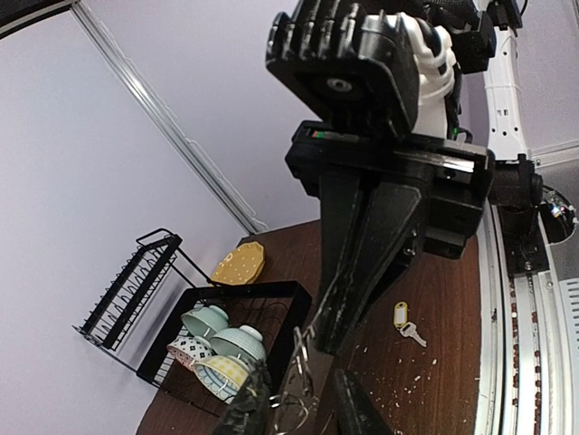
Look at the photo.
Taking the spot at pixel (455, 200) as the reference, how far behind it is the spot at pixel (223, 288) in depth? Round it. I'd say 56 centimeters.
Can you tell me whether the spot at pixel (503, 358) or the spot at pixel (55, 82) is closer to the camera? The spot at pixel (503, 358) is in front.
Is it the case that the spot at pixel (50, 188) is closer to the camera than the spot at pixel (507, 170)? No.
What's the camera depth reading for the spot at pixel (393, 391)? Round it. About 37 centimeters.
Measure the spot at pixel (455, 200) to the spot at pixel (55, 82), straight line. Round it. approx 89 centimeters
